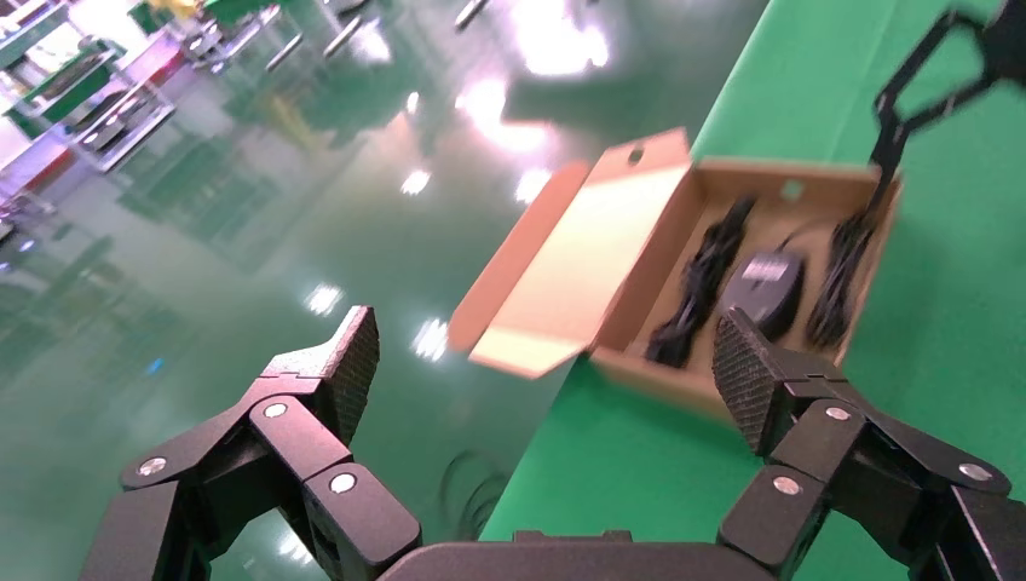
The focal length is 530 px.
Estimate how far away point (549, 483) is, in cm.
47.9
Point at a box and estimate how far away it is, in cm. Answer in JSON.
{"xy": [575, 291], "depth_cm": 55.2}
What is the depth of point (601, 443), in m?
0.48
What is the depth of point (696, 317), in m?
0.48
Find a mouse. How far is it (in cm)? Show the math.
Pixel: (764, 285)
Edge pixels: (735, 272), (798, 303)
Size in pixels = sqrt((798 - 735)^2 + (303 - 272)^2) = 70 px
Real size ≈ 5.7 cm
Distance = focal length * real size / size in pixels = 530 * 5.7 / 70 = 43.2 cm
